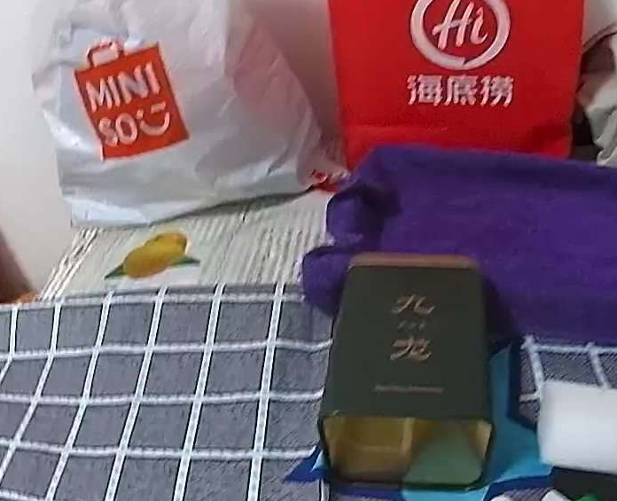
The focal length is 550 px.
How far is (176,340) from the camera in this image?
0.358 metres

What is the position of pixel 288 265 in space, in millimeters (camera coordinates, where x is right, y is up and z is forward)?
(-16, -12, 432)

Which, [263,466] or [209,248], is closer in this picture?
[263,466]

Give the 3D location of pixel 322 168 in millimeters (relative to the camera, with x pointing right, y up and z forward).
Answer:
(12, 82, 544)

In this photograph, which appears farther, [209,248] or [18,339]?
[209,248]

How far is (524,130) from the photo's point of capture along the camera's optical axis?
491 mm

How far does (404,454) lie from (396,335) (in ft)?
0.190

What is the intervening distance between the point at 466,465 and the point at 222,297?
8.13 inches

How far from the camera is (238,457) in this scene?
0.931 feet

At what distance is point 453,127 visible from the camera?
1.648 ft

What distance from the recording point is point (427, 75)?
0.480 m

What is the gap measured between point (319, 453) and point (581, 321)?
18.5cm

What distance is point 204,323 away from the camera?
36.4 cm

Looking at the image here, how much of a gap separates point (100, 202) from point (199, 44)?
198 millimetres

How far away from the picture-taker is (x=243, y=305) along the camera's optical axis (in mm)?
370

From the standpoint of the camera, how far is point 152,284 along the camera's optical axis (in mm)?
432

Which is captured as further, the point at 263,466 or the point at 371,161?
the point at 371,161

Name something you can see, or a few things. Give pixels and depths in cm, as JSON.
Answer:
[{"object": "purple towel", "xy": [541, 244], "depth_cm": 41.1}, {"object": "dark tin", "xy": [408, 368], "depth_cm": 24.3}, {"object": "grey checked cloth", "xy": [186, 439], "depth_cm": 29.9}, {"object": "white Miniso bag", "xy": [142, 58], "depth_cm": 39.8}, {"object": "red paper bag", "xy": [456, 22], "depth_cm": 44.5}]
